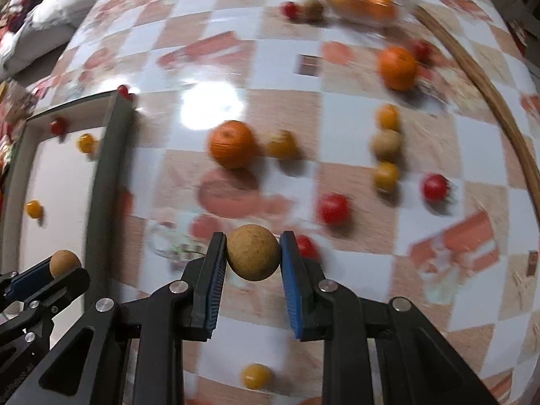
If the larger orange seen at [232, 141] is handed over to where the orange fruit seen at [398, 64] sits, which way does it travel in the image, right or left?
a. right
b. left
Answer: a
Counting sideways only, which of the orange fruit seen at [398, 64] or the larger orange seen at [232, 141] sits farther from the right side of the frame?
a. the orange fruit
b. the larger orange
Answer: b
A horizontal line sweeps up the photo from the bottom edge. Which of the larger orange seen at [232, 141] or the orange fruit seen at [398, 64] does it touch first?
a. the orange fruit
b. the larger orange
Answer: b
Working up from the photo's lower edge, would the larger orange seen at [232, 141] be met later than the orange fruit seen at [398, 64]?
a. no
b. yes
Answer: a
